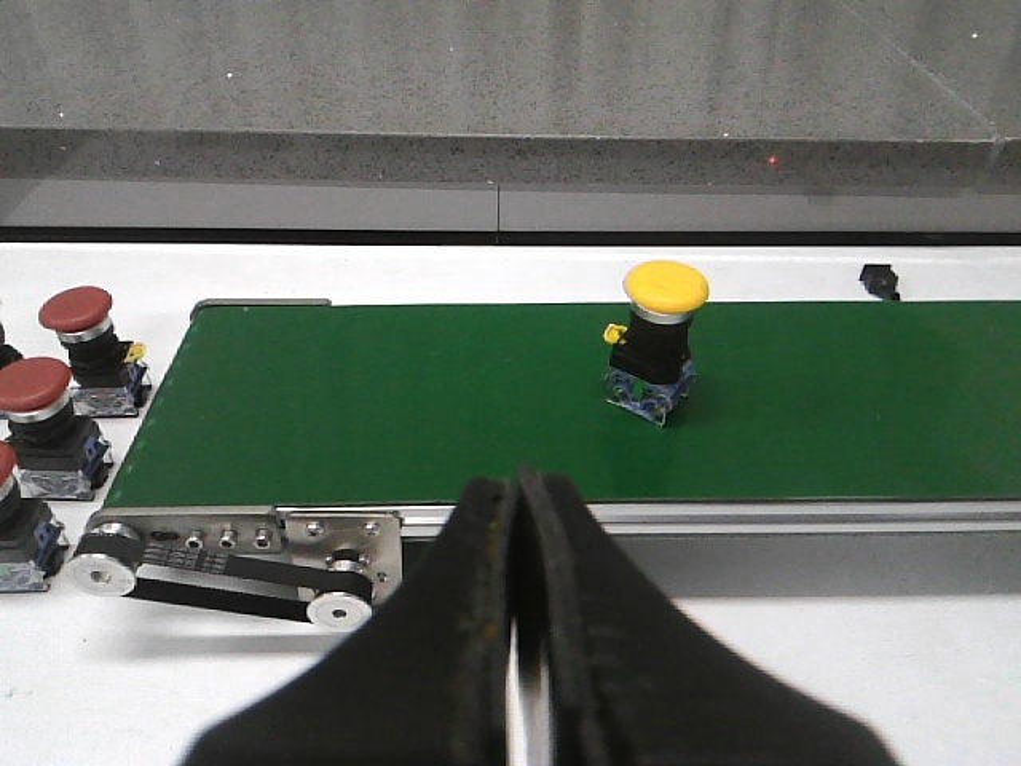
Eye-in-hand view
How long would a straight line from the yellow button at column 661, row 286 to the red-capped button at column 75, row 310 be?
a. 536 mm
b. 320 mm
b. 320 mm
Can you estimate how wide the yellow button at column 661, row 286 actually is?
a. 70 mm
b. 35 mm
b. 35 mm
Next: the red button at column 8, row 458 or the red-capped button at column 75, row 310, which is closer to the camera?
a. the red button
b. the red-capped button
a. the red button
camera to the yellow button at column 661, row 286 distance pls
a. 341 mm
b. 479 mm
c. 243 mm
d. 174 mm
a. 341 mm
